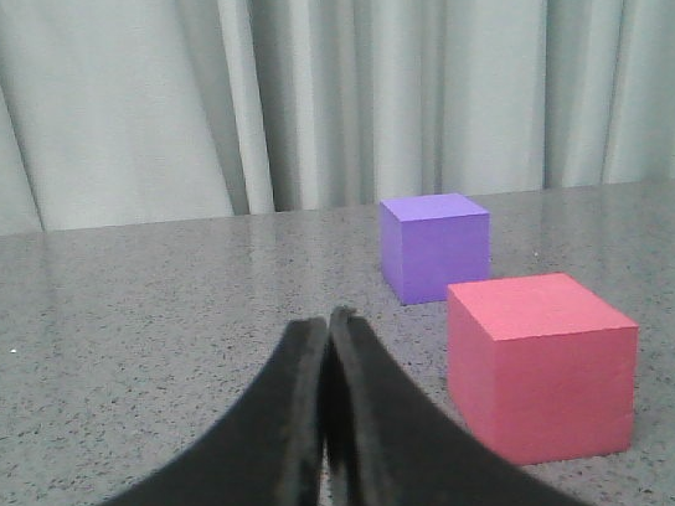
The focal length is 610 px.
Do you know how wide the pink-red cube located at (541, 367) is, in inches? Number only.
3.3

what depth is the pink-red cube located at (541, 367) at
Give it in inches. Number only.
9.5

